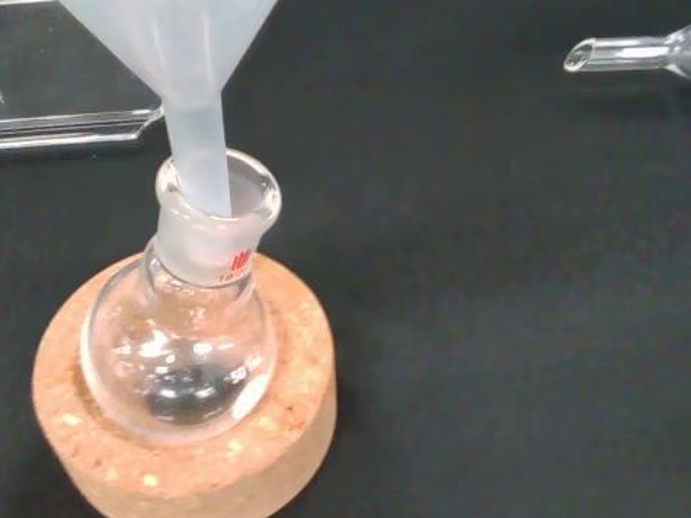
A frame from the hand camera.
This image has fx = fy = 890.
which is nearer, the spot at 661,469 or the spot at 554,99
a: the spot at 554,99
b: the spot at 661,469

b

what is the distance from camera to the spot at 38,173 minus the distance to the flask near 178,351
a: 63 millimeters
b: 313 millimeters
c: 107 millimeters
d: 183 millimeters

c

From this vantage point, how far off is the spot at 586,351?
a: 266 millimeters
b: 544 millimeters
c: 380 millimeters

a

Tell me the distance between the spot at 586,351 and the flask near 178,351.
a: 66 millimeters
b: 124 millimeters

b

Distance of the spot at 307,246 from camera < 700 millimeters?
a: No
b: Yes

b

